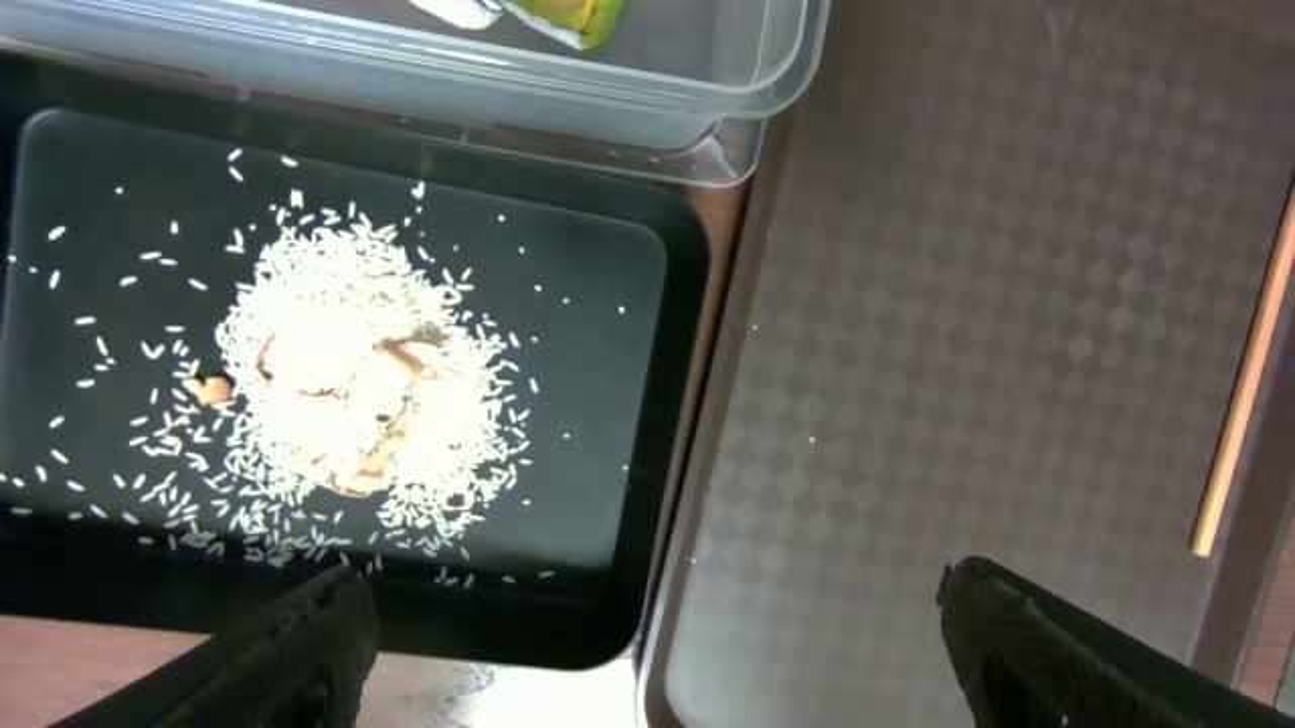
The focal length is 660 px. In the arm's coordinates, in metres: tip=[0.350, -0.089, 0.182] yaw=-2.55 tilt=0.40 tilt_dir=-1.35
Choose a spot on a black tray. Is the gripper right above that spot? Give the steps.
Black tray: at (106, 132)
Going straight down, the gripper lands at: (582, 407)
Offset right in the picture ≈ -0.180 m
Offset up in the picture ≈ 0.107 m
Picture right, in the arm's axes = (cos(yaw), sin(yaw)) = (cos(-2.55), sin(-2.55)) = (-0.830, -0.558)
Picture up, in the arm's axes = (-sin(yaw), cos(yaw)) = (0.558, -0.830)
Move = offset right × picture right + offset up × picture up = -0.180 × (-0.830, -0.558) + 0.107 × (0.558, -0.830) = (0.209, 0.012) m
Target = tip + move = (0.350, -0.089) + (0.209, 0.012) = (0.559, -0.077) m
Length of the move = √(0.209² + 0.012²) = 0.209 m
Lined up (within 0.02 m)? 0.209 ≥ 0.02, so no
